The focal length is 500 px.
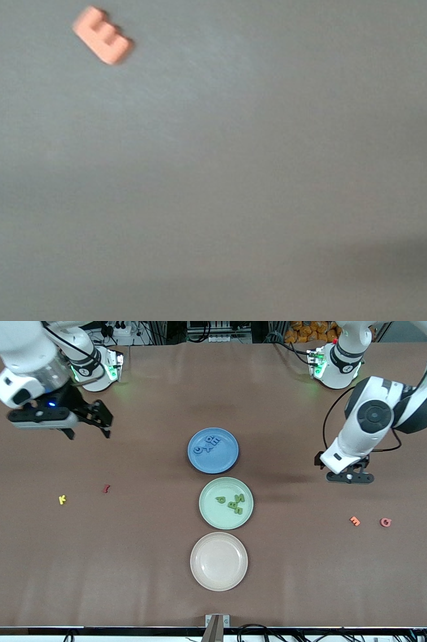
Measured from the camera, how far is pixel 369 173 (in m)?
0.30

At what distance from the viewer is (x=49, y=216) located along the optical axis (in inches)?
14.31

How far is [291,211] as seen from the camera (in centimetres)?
31.7

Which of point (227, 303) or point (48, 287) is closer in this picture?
point (227, 303)

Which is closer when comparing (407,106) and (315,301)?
(407,106)

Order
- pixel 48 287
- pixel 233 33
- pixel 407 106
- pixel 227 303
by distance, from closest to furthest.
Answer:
pixel 407 106
pixel 233 33
pixel 227 303
pixel 48 287

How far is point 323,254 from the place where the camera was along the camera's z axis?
0.32 m

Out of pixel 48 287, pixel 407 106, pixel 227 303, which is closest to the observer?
pixel 407 106

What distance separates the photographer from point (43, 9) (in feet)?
1.12

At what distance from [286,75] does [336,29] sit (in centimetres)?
4.0

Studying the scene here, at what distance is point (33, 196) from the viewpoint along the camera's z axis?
36.5 cm

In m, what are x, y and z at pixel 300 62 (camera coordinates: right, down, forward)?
(0.053, -0.058, 0.303)

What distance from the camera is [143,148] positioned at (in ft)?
1.11

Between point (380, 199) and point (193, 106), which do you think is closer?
point (380, 199)

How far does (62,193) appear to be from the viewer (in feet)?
1.18

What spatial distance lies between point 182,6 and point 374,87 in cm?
12.6

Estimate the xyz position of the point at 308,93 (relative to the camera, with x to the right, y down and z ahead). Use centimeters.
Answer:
(5.8, -4.0, 30.5)

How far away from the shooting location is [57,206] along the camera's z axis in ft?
1.18

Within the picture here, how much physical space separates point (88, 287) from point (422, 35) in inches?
10.87

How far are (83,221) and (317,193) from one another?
162mm

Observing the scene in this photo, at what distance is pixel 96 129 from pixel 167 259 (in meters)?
0.10

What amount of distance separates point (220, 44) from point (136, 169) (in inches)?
3.83

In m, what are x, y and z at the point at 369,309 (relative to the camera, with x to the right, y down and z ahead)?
(0.102, 0.097, 0.313)
